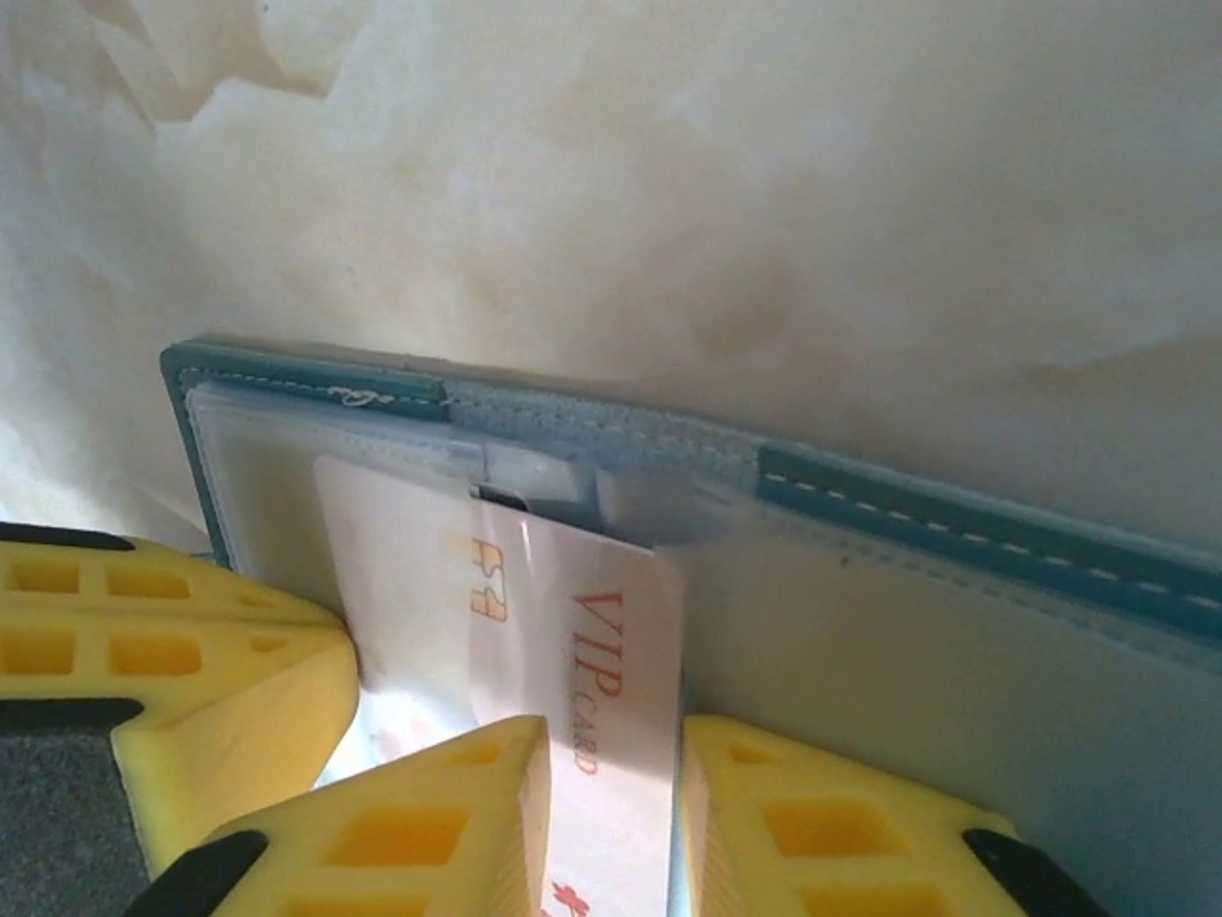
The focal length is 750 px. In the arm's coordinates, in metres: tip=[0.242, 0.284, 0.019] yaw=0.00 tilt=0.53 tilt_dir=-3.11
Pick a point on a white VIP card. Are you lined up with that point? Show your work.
White VIP card: at (562, 625)
Going straight down, the gripper lands at: (619, 745)
Gap right in the image ~ -0.008 m
Gap up in the image ~ 0.015 m
Image right, in the arm's axes = (cos(yaw), sin(yaw)) = (cos(0.00), sin(0.00)) = (1.000, 0.000)
Image up, in the arm's axes = (-sin(yaw), cos(yaw)) = (0.000, 1.000)
Move = gap right * image right + gap up * image up = -0.008 * (1.000, 0.000) + 0.015 * (0.000, 1.000) = (-0.008, 0.015) m
Target = tip + move = (0.242, 0.284) + (-0.008, 0.015) = (0.234, 0.299) m
Length of the move = sqrt((-0.008)**2 + 0.015**2) = 0.017 m
Lined up (within 0.02 m)? 0.017 < 0.02, so yes
